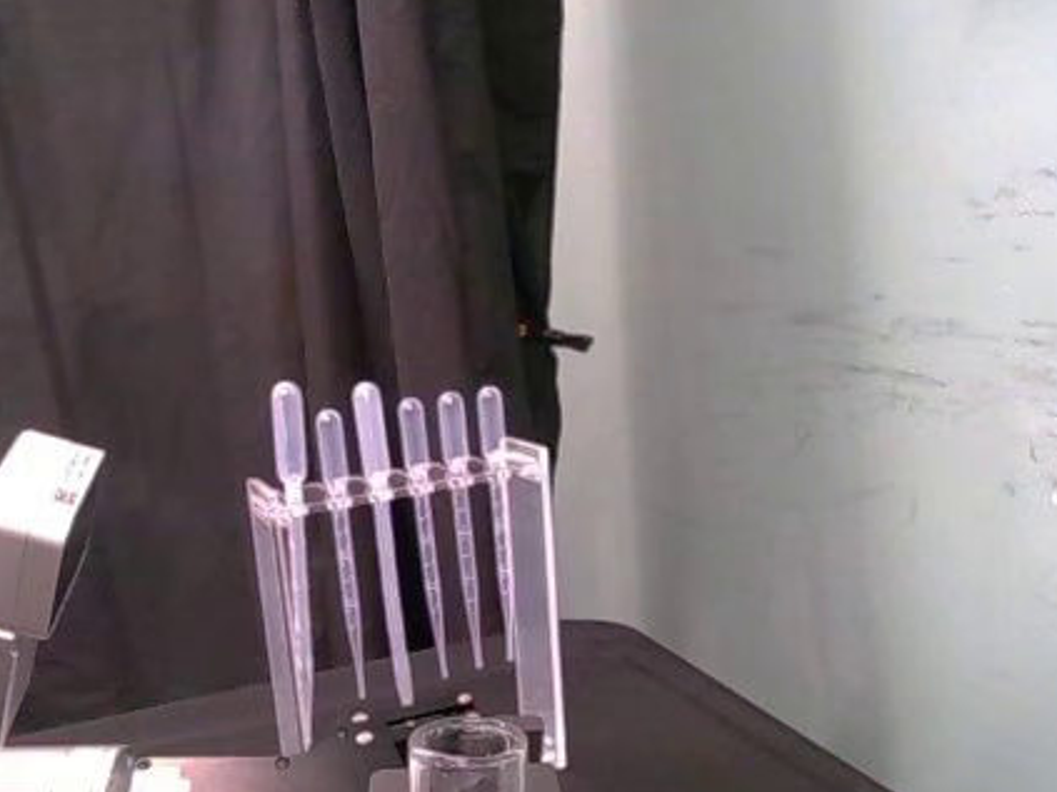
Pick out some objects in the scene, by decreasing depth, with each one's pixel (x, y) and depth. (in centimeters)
clear plastic pipette: [491, 408], 55.3 cm
clear acrylic pipette rack: [338, 470], 52.2 cm
clear plastic pipette: [288, 403], 49.3 cm

